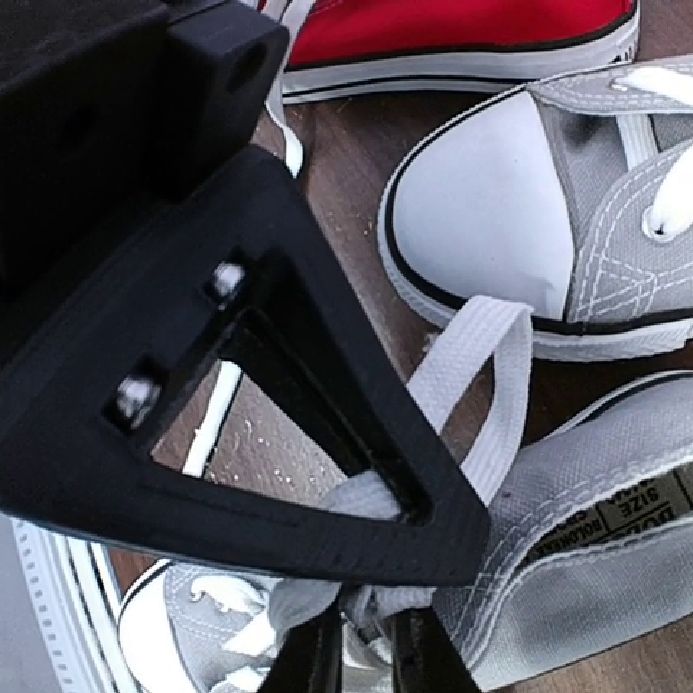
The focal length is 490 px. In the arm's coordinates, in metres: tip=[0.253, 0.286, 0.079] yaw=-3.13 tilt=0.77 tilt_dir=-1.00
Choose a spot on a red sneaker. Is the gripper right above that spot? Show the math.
Red sneaker: pixel (358, 46)
Spot straight below the gripper: (365, 605)
Gap right in the picture ~ -0.013 m
Gap up in the picture ~ 0.178 m
Picture right, in the arm's axes = (cos(yaw), sin(yaw)) = (cos(-3.13), sin(-3.13)) = (-1.000, -0.012)
Picture up, in the arm's axes = (-sin(yaw), cos(yaw)) = (0.012, -1.000)
Move = gap right * picture right + gap up * picture up = -0.013 * (-1.000, -0.012) + 0.178 * (0.012, -1.000) = (0.015, -0.178) m
New position = tip + move = (0.253, 0.286) + (0.015, -0.178) = (0.268, 0.108) m
Length of the move = sqrt(0.015**2 + (-0.178)**2) = 0.179 m
Lined up (within 0.02 m)? 0.179 >= 0.02, so no
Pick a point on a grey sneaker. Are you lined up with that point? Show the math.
Grey sneaker: pixel (628, 201)
Spot straight below the gripper: (365, 605)
Gap right in the picture ~ 0.062 m
Gap up in the picture ~ 0.085 m
Picture right, in the arm's axes = (cos(yaw), sin(yaw)) = (cos(-3.13), sin(-3.13)) = (-1.000, -0.012)
Picture up, in the arm's axes = (-sin(yaw), cos(yaw)) = (0.012, -1.000)
Move = gap right * picture right + gap up * picture up = 0.062 * (-1.000, -0.012) + 0.085 * (0.012, -1.000) = (-0.061, -0.086) m
New position = tip + move = (0.253, 0.286) + (-0.061, -0.086) = (0.192, 0.200) m
Length of the move = sqrt((-0.061)**2 + (-0.086)**2) = 0.105 m
Lined up (within 0.02 m)? 0.105 >= 0.02, so no
